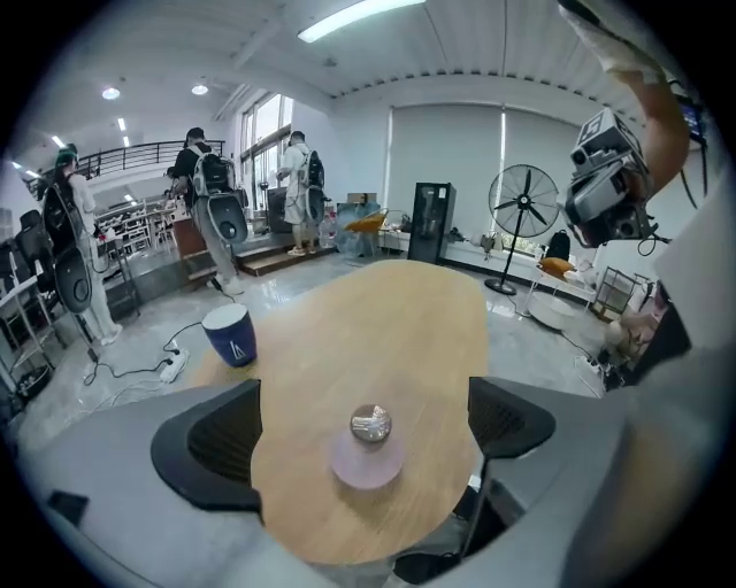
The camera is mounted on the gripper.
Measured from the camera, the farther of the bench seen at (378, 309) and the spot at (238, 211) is the spot at (238, 211).
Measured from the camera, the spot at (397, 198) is 2.74 m away.
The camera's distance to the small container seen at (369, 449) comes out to 0.16 m.
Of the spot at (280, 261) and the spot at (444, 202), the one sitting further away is the spot at (280, 261).
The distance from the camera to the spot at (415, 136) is 2.19 m.
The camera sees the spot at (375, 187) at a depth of 2.75 m.
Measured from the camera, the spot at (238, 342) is 0.23 m away.
